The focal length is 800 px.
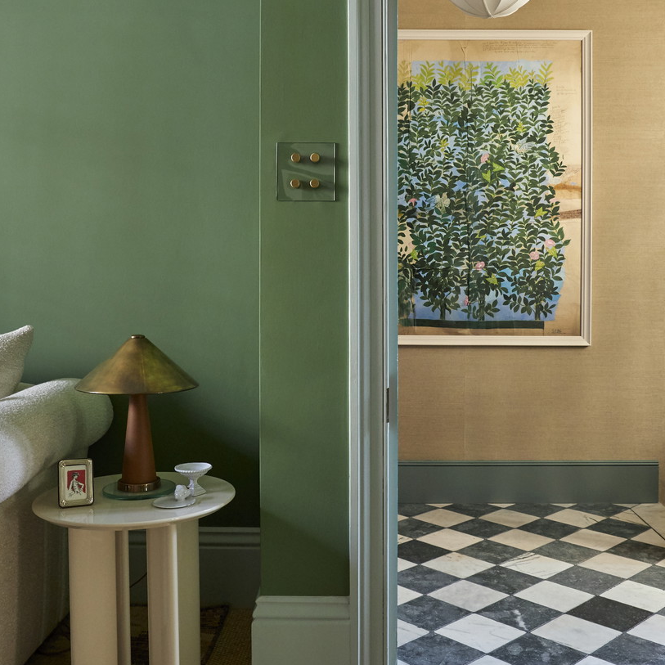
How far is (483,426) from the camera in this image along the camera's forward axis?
12.8 feet

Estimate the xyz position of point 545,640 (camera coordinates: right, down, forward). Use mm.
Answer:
(659, 954, 2520)

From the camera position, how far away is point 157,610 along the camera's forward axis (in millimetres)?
2041

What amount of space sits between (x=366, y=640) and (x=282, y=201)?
1.18 meters

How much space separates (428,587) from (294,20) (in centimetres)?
203

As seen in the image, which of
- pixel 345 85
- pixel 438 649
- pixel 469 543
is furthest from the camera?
pixel 469 543

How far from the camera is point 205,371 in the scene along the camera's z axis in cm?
273

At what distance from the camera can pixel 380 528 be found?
2126mm

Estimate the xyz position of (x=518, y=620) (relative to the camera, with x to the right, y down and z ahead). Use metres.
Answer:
(0.61, 0.94, 2.67)

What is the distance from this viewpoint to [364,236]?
2.05 m

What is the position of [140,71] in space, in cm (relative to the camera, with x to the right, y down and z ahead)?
(-65, -89, 266)

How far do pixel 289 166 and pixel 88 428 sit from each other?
1.04 meters

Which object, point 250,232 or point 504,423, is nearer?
point 250,232

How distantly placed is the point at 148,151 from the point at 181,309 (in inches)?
21.6

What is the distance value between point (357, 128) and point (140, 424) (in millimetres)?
979

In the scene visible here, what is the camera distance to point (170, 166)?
2682 millimetres

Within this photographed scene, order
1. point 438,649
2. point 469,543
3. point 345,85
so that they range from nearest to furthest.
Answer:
point 345,85
point 438,649
point 469,543

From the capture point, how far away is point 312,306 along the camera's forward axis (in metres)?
2.09

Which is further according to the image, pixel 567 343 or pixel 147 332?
pixel 567 343

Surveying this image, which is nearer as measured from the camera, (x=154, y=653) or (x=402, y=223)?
(x=154, y=653)

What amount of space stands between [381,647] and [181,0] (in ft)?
6.95

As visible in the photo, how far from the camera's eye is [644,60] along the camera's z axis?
370 centimetres

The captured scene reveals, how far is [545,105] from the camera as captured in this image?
3.74 m
